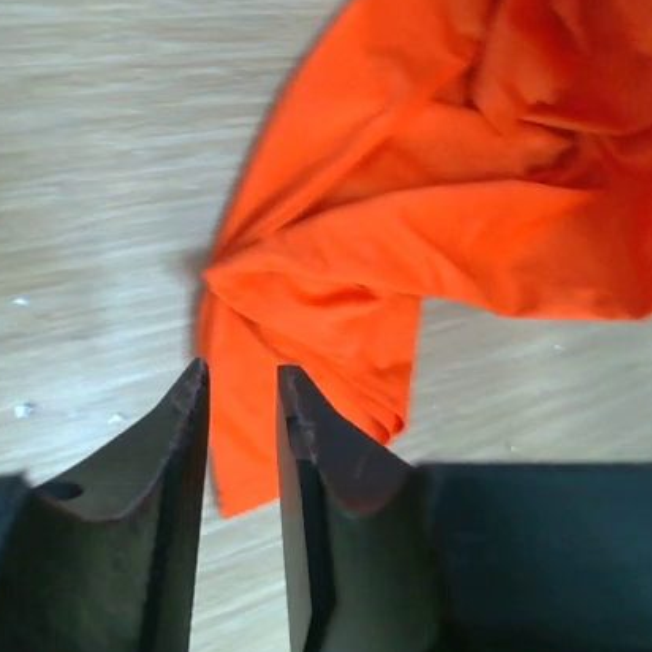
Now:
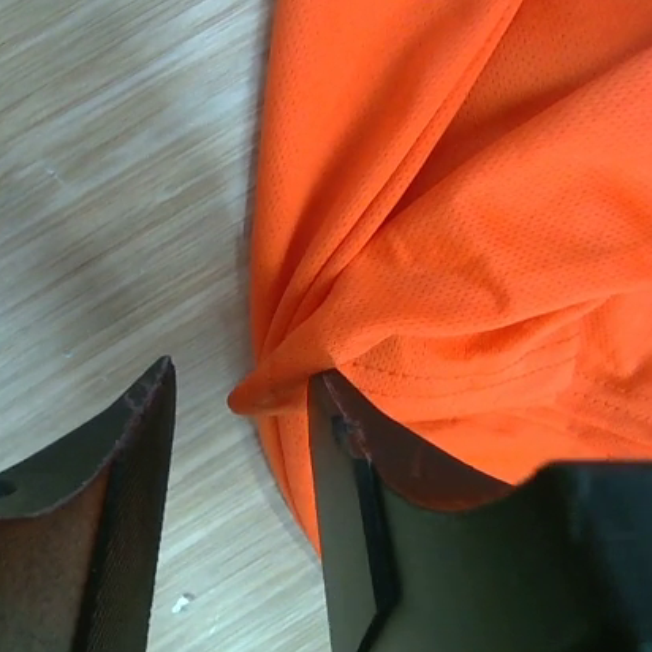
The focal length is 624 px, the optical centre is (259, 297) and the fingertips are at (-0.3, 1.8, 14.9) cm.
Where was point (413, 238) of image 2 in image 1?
[296, 234]
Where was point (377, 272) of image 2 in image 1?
[277, 245]
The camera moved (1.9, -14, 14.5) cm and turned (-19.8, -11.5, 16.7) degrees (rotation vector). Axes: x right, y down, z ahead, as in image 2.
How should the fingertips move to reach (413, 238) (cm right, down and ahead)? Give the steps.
In image 1: (296, 234)
Lens distortion: small
With the camera's turn undone = (296, 234) rotated by (19.8, 11.5, -16.7) degrees = (378, -34)
Disparity in y = -34 − 238 = -272 px
Pixels from centre = -34 − 297 = -331 px
Depth = (focal length × move down − pixels from centre × move ahead) / disparity = (624 × (-14) − (-331) × 14.5) / (-272) = (-8736 − (-4799.5)) / (-272) = -3936.5 / (-272) = 14.5 cm
Right of the camera = (x − centre x) × depth / focal length = (413 − 259) × 14.5 / 624 = 3.6 cm
Down from the camera = (y − centre y) × depth / focal length = (238 − 297) × 14.5 / 624 = -1.4 cm
Offset = (right, down, depth) − fingertips = (3.6, -1.4, 14.5) − (-0.3, 1.8, 14.9) = (3.9, -3.2, -0.4) cm
Would closing now pinch that exact spot? no
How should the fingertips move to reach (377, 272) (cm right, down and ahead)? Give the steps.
In image 1: (277, 245)
Lens distortion: small
With the camera's turn undone = (277, 245) rotated by (19.8, 11.5, -16.7) degrees = (360, -13)
Disparity in y = -13 − 272 = -285 px
Pixels from centre = -13 − 297 = -310 px
Depth = (focal length × move down − pixels from centre × move ahead) / disparity = (624 × (-14) − (-310) × 14.5) / (-285) = (-8736 − (-4495)) / (-285) = -4241 / (-285) = 14.9 cm
Right of the camera = (x − centre x) × depth / focal length = (377 − 259) × 14.9 / 624 = 2.8 cm
Down from the camera = (y − centre y) × depth / focal length = (272 − 297) × 14.9 / 624 = -0.6 cm
Offset = (right, down, depth) − fingertips = (2.8, -0.6, 14.9) − (-0.3, 1.8, 14.9) = (3.1, -2.4, 0.0) cm
Would closing now pinch that exact spot? no
